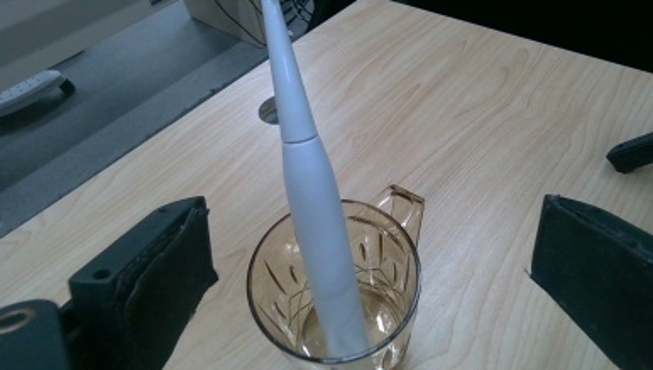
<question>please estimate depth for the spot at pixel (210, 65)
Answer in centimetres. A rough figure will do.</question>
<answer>157 cm</answer>
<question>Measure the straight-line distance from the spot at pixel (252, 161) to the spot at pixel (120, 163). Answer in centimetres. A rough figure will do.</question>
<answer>14 cm</answer>
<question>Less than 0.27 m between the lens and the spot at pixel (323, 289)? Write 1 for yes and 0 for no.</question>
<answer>1</answer>
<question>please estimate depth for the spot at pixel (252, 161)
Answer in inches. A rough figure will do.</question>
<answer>14 in</answer>
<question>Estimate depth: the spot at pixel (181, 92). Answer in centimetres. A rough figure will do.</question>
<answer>148 cm</answer>
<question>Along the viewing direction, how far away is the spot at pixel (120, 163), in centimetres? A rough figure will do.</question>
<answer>38 cm</answer>
